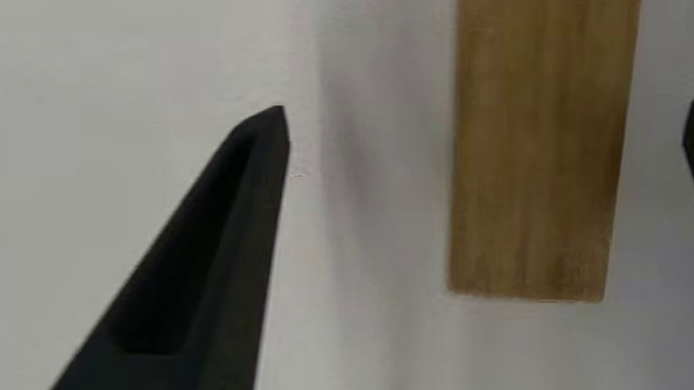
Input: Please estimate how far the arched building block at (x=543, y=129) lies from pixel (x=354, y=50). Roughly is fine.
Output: 0.05 m
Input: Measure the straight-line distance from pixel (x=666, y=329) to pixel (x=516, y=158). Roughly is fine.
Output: 0.07 m
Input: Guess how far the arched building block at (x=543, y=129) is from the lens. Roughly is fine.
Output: 0.11 m
